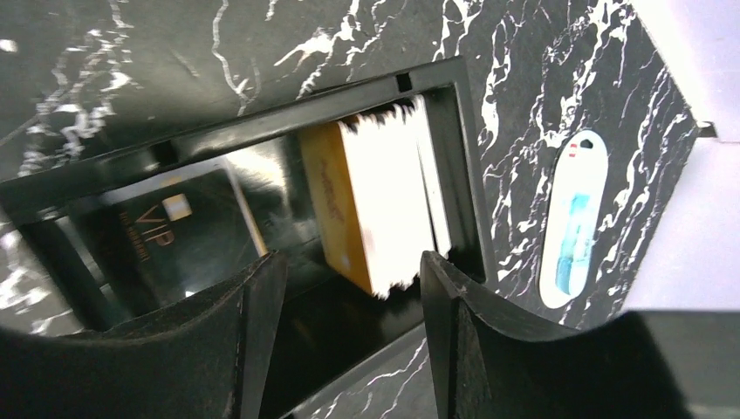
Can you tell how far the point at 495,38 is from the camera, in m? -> 0.268 m
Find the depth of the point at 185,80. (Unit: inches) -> 7.0 in
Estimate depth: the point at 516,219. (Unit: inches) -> 12.5 in
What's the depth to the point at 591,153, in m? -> 0.350 m
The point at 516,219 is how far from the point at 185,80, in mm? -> 262 mm
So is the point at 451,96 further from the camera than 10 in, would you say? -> no
